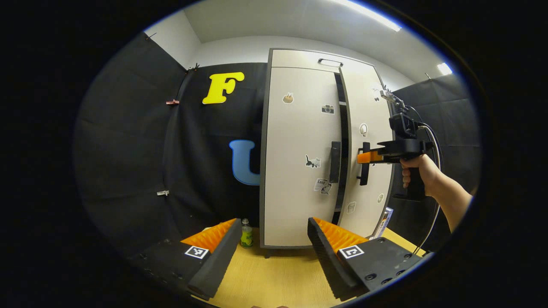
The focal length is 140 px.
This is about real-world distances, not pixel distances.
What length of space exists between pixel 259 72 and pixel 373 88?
778mm

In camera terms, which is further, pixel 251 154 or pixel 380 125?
pixel 251 154

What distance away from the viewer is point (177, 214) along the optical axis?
0.776 m

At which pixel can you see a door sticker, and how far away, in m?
(322, 185), 0.437 m

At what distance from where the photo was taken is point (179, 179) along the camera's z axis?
0.827 metres

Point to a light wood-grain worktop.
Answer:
[278,274]

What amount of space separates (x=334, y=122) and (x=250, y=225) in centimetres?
90.2

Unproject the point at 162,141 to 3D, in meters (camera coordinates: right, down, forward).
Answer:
(-0.740, -0.116, 0.694)

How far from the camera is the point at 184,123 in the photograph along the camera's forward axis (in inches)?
31.73

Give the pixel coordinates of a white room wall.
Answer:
[240, 49]

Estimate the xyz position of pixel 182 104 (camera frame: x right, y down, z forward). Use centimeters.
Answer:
(-68.2, -44.2, 80.2)

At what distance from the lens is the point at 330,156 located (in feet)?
1.413

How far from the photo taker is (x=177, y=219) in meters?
0.768

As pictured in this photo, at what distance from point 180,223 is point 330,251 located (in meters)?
1.180

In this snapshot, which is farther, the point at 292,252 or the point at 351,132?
the point at 292,252

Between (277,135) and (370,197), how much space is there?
17.29 inches

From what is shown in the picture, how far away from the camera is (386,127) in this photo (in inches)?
15.65

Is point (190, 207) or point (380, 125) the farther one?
point (190, 207)

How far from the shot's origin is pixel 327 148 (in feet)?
1.415

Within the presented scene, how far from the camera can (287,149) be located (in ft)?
1.444
